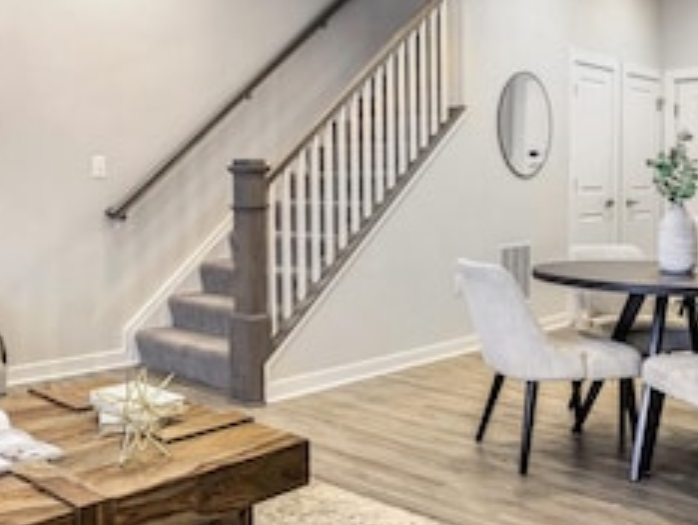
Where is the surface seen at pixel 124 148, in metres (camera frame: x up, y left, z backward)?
(0.67, 1.33, -4.96)

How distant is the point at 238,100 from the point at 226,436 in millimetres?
3464

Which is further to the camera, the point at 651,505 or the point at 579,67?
the point at 579,67

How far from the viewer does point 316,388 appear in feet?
15.3

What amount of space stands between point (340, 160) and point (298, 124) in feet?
3.62

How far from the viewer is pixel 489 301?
11.7 feet

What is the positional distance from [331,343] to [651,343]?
166cm

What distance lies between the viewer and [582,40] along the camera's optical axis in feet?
23.1

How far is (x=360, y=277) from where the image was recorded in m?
4.95

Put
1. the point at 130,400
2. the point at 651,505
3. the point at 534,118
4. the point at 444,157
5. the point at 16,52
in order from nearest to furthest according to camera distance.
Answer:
the point at 130,400
the point at 651,505
the point at 16,52
the point at 444,157
the point at 534,118

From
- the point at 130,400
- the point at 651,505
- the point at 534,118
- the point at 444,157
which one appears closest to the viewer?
the point at 130,400

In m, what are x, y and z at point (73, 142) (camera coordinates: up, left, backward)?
(0.68, 1.56, -4.71)

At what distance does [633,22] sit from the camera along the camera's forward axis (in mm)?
7771

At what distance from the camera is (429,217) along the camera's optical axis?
541 cm

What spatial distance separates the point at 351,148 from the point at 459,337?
1.47 metres

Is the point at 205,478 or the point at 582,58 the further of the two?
the point at 582,58

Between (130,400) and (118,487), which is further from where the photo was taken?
(130,400)

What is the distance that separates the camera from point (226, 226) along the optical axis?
18.4ft

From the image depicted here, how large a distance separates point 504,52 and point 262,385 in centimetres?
309

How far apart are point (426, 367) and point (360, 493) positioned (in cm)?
211

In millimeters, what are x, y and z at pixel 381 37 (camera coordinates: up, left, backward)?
(1741, -227, -6675)

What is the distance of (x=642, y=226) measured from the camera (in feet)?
25.8

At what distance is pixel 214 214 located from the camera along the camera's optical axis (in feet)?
18.2
